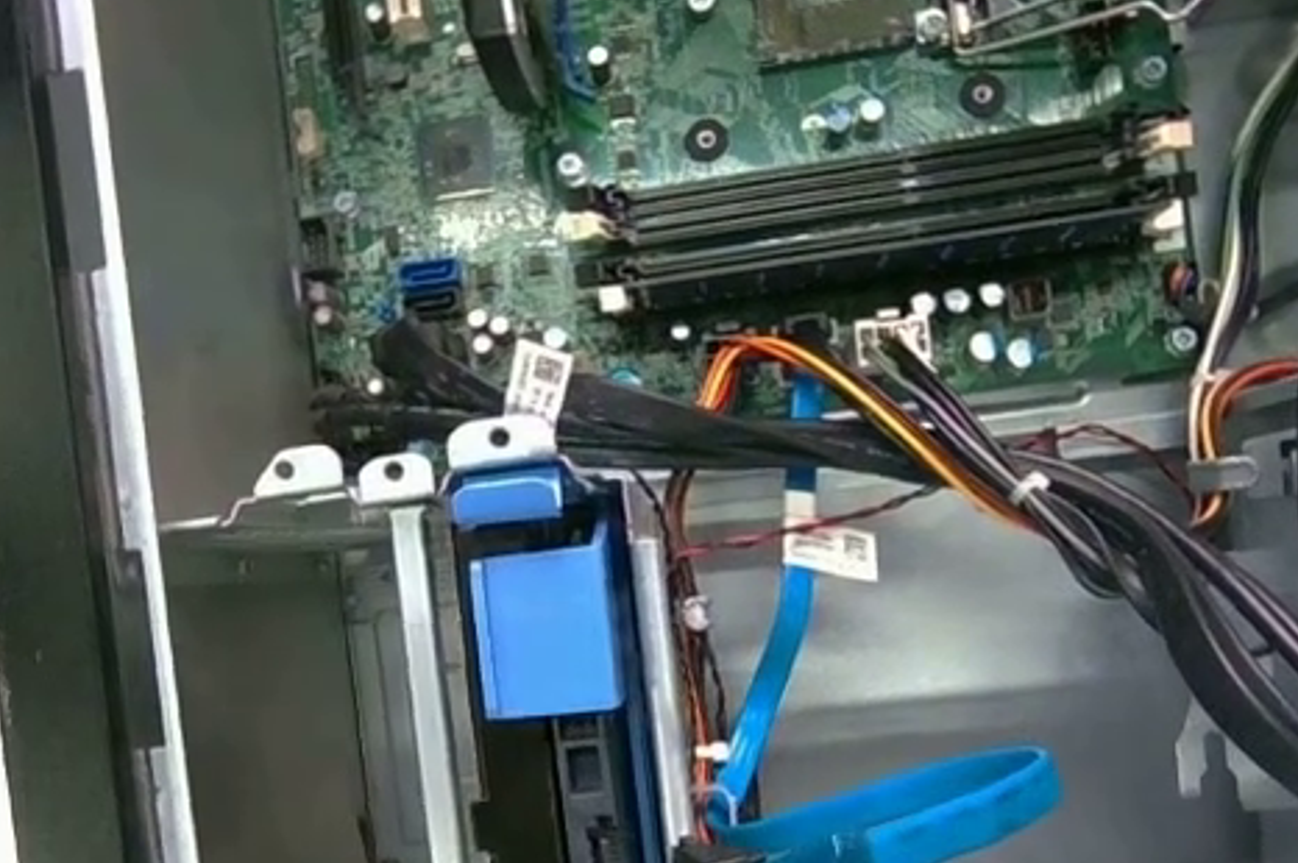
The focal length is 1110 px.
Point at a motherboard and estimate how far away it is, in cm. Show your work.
Location: (619, 140)
Edges: (293, 153), (1187, 153)
Apparent span = 1187 − 293 = 894 px
Actual span ≈ 24.4 cm
Depth = focal length × actual span ÷ apparent span = 1110 × 24.4 ÷ 894 = 30.3 cm
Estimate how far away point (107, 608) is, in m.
0.173
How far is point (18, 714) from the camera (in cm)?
17.1
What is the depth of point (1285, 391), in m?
0.249
